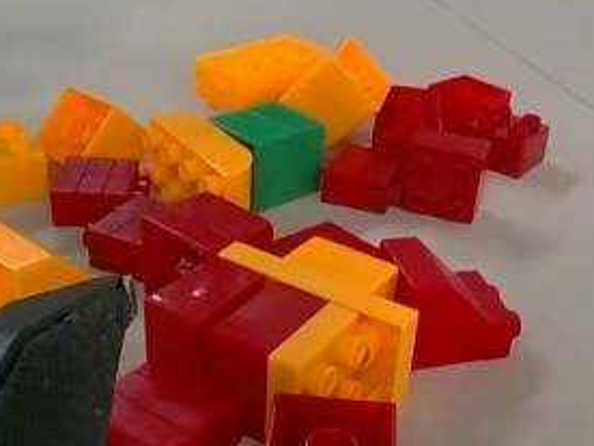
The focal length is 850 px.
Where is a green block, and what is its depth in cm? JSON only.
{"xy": [285, 138], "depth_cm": 34.3}
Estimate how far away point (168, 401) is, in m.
0.219
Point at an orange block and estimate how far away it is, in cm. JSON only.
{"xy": [85, 126], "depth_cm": 35.0}
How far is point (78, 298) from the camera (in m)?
0.087
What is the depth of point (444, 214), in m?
0.356
